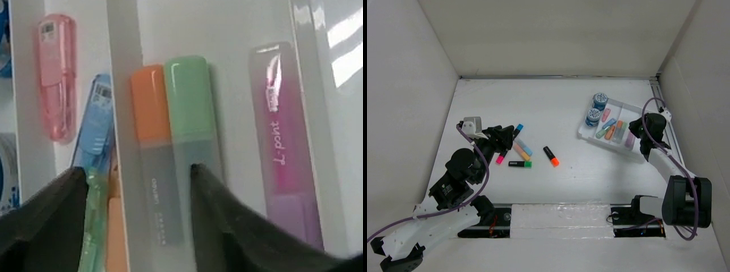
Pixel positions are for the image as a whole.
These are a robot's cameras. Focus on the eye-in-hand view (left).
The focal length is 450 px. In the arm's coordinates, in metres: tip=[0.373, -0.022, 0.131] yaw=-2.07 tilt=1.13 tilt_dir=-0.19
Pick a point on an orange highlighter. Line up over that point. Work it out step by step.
Orange highlighter: pixel (150, 127)
Going straight down, the gripper lands at: (252, 180)
Gap right in the picture ≈ -0.049 m
Gap up in the picture ≈ 0.029 m
Picture right, in the arm's axes = (cos(yaw), sin(yaw)) = (cos(-2.07), sin(-2.07)) = (-0.479, -0.878)
Picture up, in the arm's axes = (-sin(yaw), cos(yaw)) = (0.878, -0.479)
Move = gap right × picture right + gap up × picture up = -0.049 × (-0.479, -0.878) + 0.029 × (0.878, -0.479) = (0.049, 0.029) m
Goal = tip + move = (0.373, -0.022) + (0.049, 0.029) = (0.422, 0.007) m
Length of the move = √(0.049² + 0.029²) = 0.057 m
Lined up before moving (within 0.02 m)? 0.057 ≥ 0.02, so no
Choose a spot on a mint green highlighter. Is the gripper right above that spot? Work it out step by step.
Mint green highlighter: pixel (188, 109)
Going straight down, the gripper lands at: (252, 180)
Gap right in the picture ≈ -0.026 m
Gap up in the picture ≈ 0.037 m
Picture right, in the arm's axes = (cos(yaw), sin(yaw)) = (cos(-2.07), sin(-2.07)) = (-0.479, -0.878)
Picture up, in the arm's axes = (-sin(yaw), cos(yaw)) = (0.878, -0.479)
Move = gap right × picture right + gap up × picture up = -0.026 × (-0.479, -0.878) + 0.037 × (0.878, -0.479) = (0.045, 0.005) m
Goal = tip + move = (0.373, -0.022) + (0.045, 0.005) = (0.418, -0.017) m
Length of the move = √(0.045² + 0.005²) = 0.045 m
Lined up (within 0.02 m)? 0.045 ≥ 0.02, so no
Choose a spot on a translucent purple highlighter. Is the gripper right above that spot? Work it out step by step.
Translucent purple highlighter: pixel (279, 127)
Going straight down, the gripper lands at: (252, 180)
Gap right in the picture ≈ 0.020 m
Gap up in the picture ≈ 0.024 m
Picture right, in the arm's axes = (cos(yaw), sin(yaw)) = (cos(-2.07), sin(-2.07)) = (-0.479, -0.878)
Picture up, in the arm's axes = (-sin(yaw), cos(yaw)) = (0.878, -0.479)
Move = gap right × picture right + gap up × picture up = 0.020 × (-0.479, -0.878) + 0.024 × (0.878, -0.479) = (0.011, -0.029) m
Goal = tip + move = (0.373, -0.022) + (0.011, -0.029) = (0.384, -0.051) m
Length of the move = √(0.011² + (-0.029)²) = 0.031 m
Lined up (within 0.02 m)? 0.031 ≥ 0.02, so no
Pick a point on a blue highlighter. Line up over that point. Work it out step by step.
Blue highlighter: pixel (93, 127)
Going straight down, the gripper lands at: (252, 180)
Gap right in the picture ≈ -0.092 m
Gap up in the picture ≈ 0.034 m
Picture right, in the arm's axes = (cos(yaw), sin(yaw)) = (cos(-2.07), sin(-2.07)) = (-0.479, -0.878)
Picture up, in the arm's axes = (-sin(yaw), cos(yaw)) = (0.878, -0.479)
Move = gap right × picture right + gap up × picture up = -0.092 × (-0.479, -0.878) + 0.034 × (0.878, -0.479) = (0.074, 0.064) m
Goal = tip + move = (0.373, -0.022) + (0.074, 0.064) = (0.447, 0.042) m
Length of the move = √(0.074² + 0.064²) = 0.098 m
Lined up before moving (within 0.02 m)? 0.098 ≥ 0.02, so no
